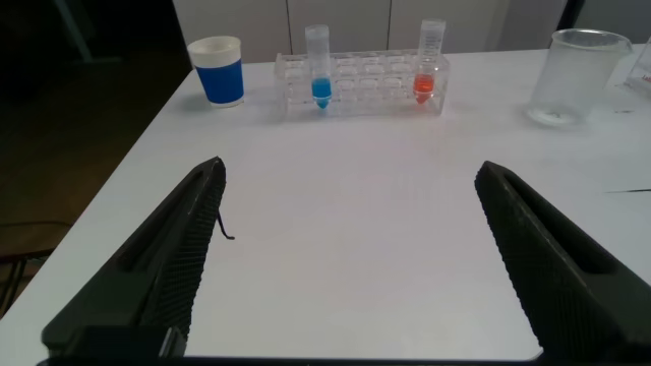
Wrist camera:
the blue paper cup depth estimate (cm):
46
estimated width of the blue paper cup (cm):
6
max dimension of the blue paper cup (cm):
11
